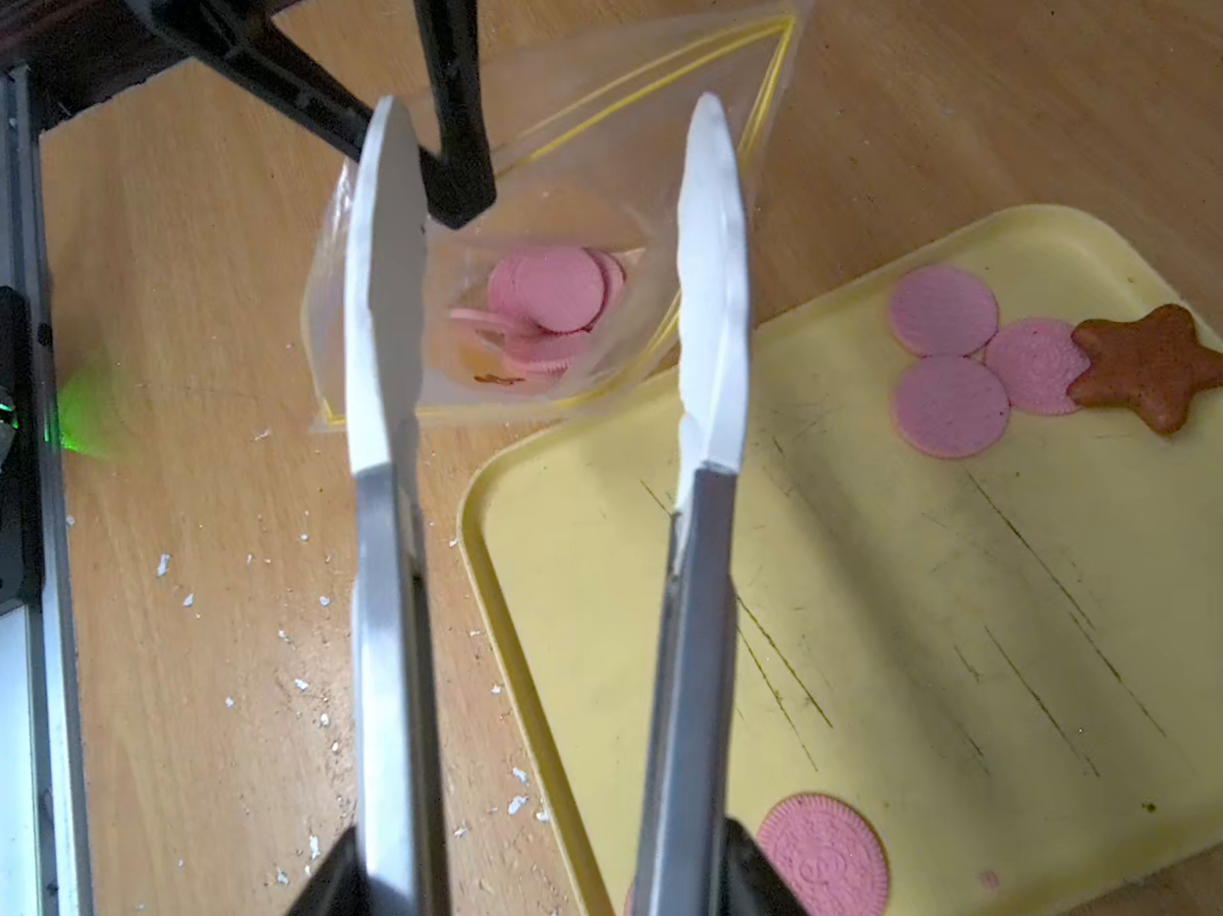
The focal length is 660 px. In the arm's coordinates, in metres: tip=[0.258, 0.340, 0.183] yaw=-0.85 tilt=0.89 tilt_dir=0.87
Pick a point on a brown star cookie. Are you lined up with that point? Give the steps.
Brown star cookie: at (1154, 367)
Where the gripper would land if lowered straight down: (607, 817)
Offset right in the picture ≈ 0.214 m
Offset up in the picture ≈ 0.148 m
Picture right, in the arm's axes = (cos(yaw), sin(yaw)) = (cos(-0.85), sin(-0.85)) = (0.660, -0.751)
Picture up, in the arm's axes = (-sin(yaw), cos(yaw)) = (0.751, 0.660)
Move = offset right × picture right + offset up × picture up = 0.214 × (0.660, -0.751) + 0.148 × (0.751, 0.660) = (0.252, -0.063) m
Target = tip + move = (0.258, 0.340) + (0.252, -0.063) = (0.510, 0.277) m
Length of the move = √(0.252² + (-0.063)²) = 0.260 m
Lined up (within 0.02 m)? 0.260 ≥ 0.02, so no
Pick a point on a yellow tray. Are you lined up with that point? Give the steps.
Yellow tray: at (1000, 612)
Where the gripper would land if lowered straight down: (607, 817)
Offset right in the picture ≈ 0.149 m
Offset up in the picture ≈ 0.067 m
Picture right, in the arm's axes = (cos(yaw), sin(yaw)) = (cos(-0.85), sin(-0.85)) = (0.660, -0.751)
Picture up, in the arm's axes = (-sin(yaw), cos(yaw)) = (0.751, 0.660)
Move = offset right × picture right + offset up × picture up = 0.149 × (0.660, -0.751) + 0.067 × (0.751, 0.660) = (0.149, -0.068) m
Target = tip + move = (0.258, 0.340) + (0.149, -0.068) = (0.407, 0.272) m
Length of the move = √(0.149² + (-0.068)²) = 0.164 m
Lined up (within 0.02 m)? 0.164 ≥ 0.02, so no
